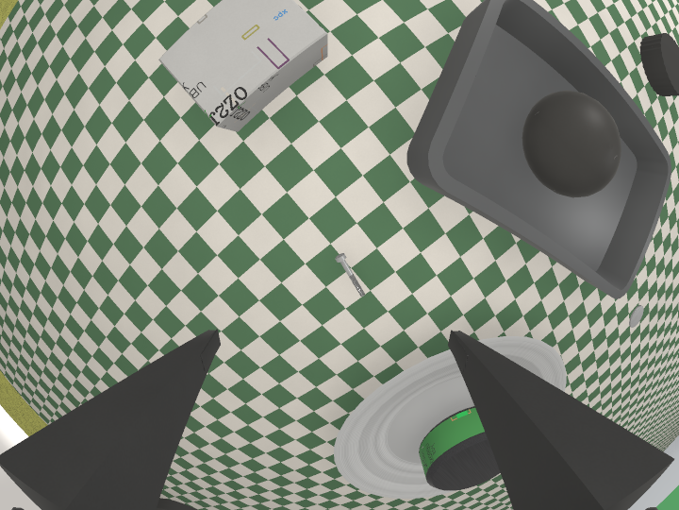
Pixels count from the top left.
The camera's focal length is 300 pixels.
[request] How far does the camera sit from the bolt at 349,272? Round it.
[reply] Relative to the camera, the bolt at 349,272 sits at a depth of 16 centimetres.
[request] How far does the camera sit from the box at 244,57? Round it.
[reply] Relative to the camera, the box at 244,57 sits at a depth of 10 centimetres.
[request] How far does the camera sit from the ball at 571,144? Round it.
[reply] Relative to the camera, the ball at 571,144 sits at a depth of 10 centimetres.
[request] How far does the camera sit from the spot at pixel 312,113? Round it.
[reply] Relative to the camera, the spot at pixel 312,113 sits at a depth of 14 centimetres.
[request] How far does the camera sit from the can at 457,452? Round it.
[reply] Relative to the camera, the can at 457,452 sits at a depth of 17 centimetres.
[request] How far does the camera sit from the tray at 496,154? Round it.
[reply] Relative to the camera, the tray at 496,154 sits at a depth of 15 centimetres.
